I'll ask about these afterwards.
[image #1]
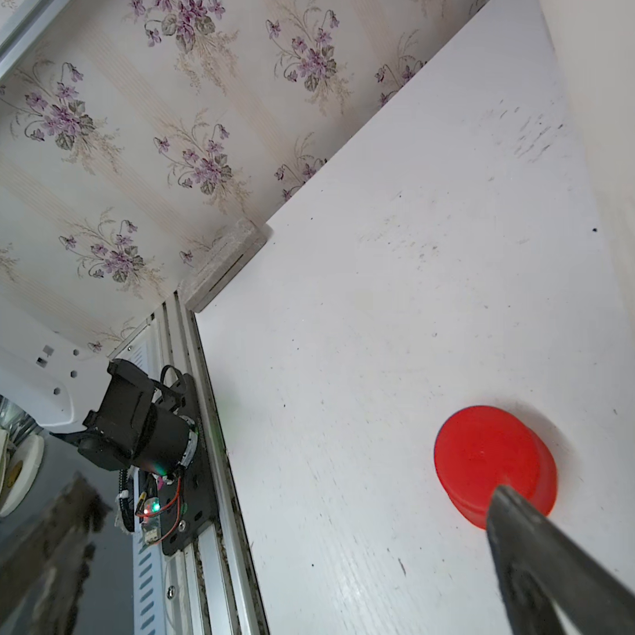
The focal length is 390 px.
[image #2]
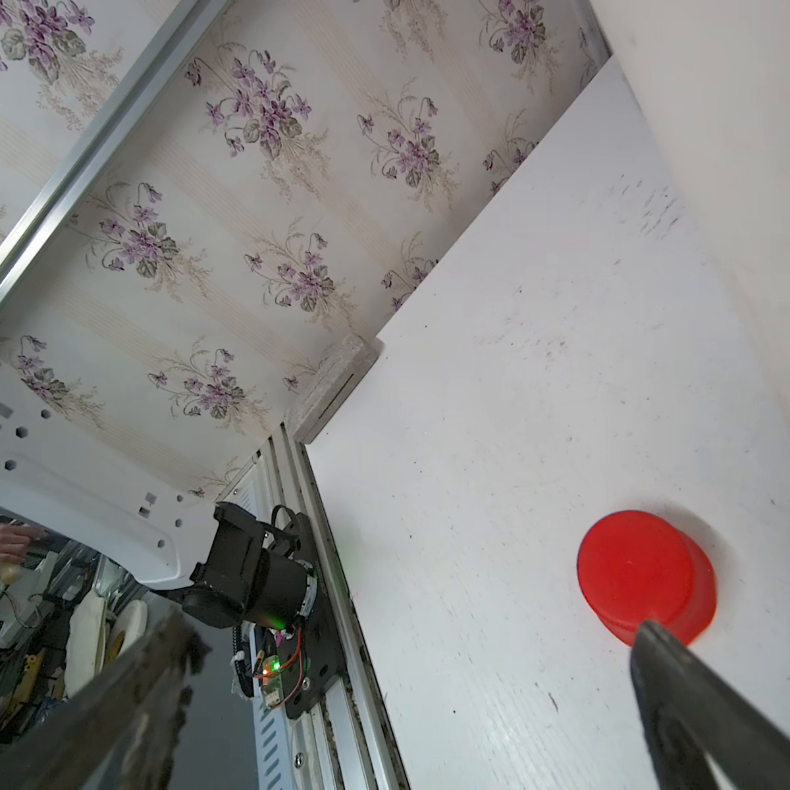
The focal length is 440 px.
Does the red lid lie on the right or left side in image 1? Right
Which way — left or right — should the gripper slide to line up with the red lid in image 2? Right
